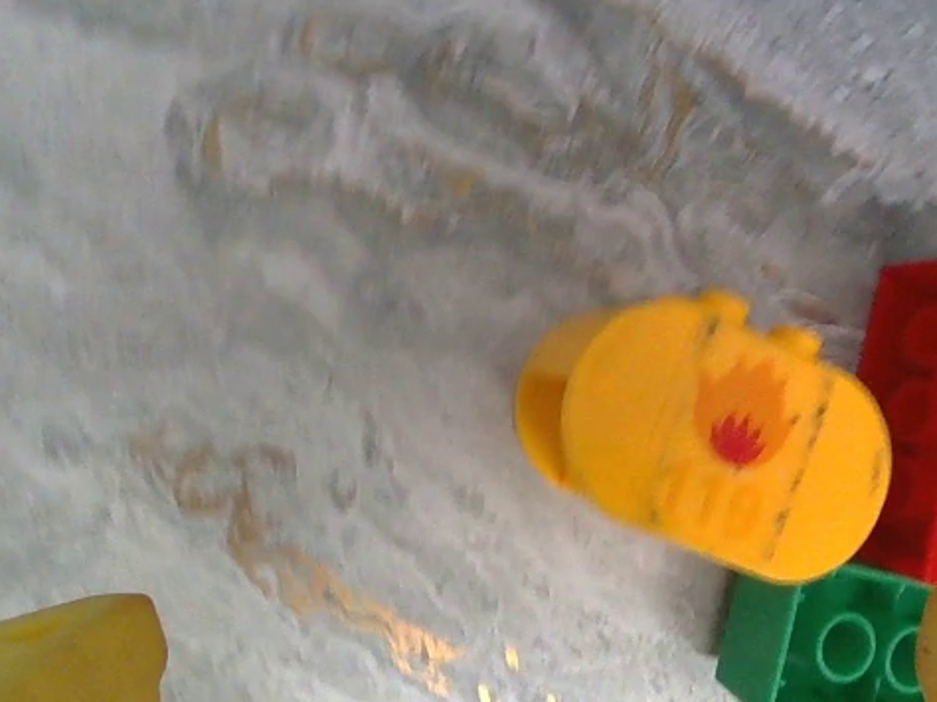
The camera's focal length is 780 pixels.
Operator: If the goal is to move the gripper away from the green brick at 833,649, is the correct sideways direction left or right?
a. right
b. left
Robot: b. left
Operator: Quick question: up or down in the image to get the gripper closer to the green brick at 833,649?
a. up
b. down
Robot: b. down
